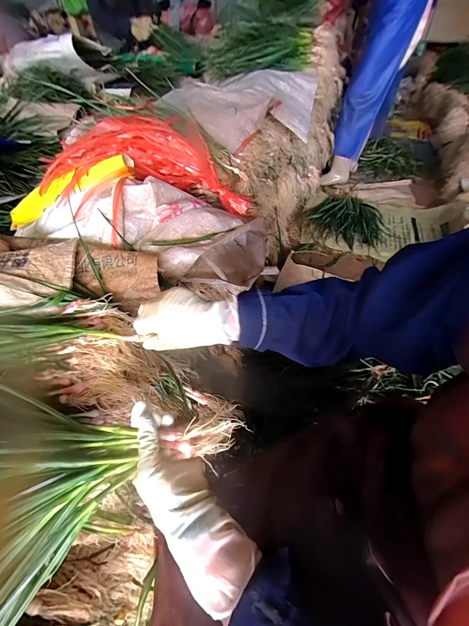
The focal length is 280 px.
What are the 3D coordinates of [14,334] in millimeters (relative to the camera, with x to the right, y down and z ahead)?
(-346, 34, 434)

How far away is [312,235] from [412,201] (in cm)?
94.7

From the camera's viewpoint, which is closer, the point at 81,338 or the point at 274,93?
the point at 81,338

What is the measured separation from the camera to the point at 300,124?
3.688 ft

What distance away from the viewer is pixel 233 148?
898 millimetres

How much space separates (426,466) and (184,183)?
78.4 centimetres

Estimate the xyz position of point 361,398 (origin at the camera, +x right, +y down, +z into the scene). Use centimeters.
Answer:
(36.8, 24.7, 79.8)

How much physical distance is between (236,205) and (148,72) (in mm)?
1266

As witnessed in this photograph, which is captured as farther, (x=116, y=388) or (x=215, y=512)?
(x=116, y=388)

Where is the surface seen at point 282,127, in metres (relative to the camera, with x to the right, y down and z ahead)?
(0.184, -0.710, 1.058)

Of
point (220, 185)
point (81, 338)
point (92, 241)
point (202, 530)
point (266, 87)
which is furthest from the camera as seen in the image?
point (266, 87)

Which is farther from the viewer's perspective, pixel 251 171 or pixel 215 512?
pixel 251 171

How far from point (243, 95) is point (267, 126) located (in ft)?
0.398

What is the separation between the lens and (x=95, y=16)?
1.718 meters

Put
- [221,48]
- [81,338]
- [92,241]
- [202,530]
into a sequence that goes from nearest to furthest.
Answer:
[202,530] → [81,338] → [92,241] → [221,48]

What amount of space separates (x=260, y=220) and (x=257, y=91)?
56.2 cm

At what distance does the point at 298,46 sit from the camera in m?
1.201

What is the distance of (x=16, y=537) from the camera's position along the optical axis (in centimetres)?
27.6

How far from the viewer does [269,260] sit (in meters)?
1.281

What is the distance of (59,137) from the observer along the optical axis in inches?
40.49

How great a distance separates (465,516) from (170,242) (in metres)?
0.559

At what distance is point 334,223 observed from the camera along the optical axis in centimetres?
152.7

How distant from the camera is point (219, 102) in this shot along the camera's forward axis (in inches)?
34.16
